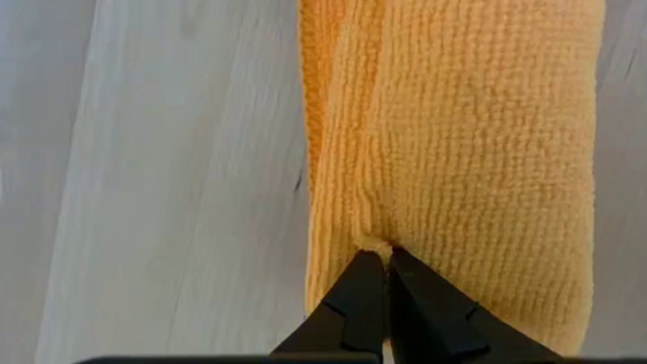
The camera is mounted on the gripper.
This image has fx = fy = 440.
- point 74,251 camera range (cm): 13
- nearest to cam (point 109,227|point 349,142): point 349,142
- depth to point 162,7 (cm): 12
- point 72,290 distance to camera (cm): 13
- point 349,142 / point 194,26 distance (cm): 5
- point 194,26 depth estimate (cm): 12
